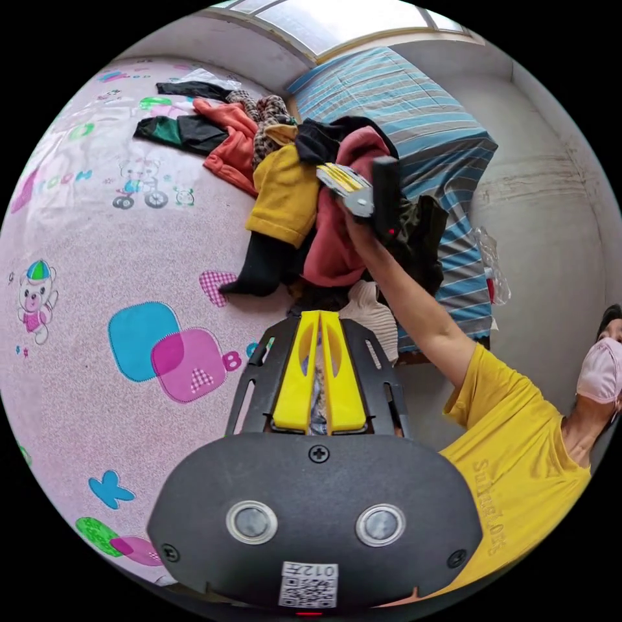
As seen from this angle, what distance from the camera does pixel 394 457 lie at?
4.3cm

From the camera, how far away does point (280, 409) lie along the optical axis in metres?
0.066

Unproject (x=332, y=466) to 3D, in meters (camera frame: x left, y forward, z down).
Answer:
(-0.006, 0.043, 0.044)

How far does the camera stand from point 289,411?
0.213ft

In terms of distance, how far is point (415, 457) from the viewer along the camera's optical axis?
1.66 inches

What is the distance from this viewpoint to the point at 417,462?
1.60 inches

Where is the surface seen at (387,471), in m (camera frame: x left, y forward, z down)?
(-0.022, 0.040, 0.046)

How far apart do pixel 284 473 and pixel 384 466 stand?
0.030 metres

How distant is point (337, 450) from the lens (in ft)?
0.154

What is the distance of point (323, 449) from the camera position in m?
0.048

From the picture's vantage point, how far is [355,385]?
7.6 centimetres

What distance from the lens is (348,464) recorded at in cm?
4.3

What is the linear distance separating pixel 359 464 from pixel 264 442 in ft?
0.098

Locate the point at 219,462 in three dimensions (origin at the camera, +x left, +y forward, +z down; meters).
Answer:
(0.029, 0.041, 0.045)
